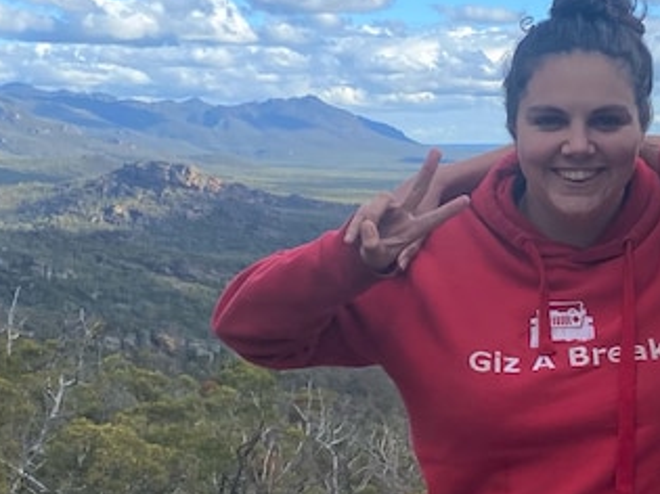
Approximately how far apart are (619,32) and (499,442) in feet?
2.64

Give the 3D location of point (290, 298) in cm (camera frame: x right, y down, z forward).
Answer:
(-8, 10, 221)

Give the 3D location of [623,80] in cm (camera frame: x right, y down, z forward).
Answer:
(55, -31, 209)

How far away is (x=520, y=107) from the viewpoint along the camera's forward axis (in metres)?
2.14

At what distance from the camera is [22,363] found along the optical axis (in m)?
21.9

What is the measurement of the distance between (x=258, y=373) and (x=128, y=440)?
593cm

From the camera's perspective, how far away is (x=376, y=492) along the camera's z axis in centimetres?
2072

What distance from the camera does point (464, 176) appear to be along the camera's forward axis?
2.48 meters

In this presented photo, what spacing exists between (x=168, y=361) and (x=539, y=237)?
45.2 metres

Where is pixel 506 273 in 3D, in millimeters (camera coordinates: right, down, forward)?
(344, 52, 2175)

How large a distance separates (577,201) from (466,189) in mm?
420

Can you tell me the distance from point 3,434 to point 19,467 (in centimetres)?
140

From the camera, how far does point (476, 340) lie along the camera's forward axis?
2.13m

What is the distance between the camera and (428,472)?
223cm

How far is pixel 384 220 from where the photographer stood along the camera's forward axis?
2245 millimetres

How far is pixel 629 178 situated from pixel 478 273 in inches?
13.4

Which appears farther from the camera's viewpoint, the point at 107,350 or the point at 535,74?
the point at 107,350

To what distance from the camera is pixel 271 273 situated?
2254 mm

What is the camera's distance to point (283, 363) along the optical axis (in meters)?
2.42
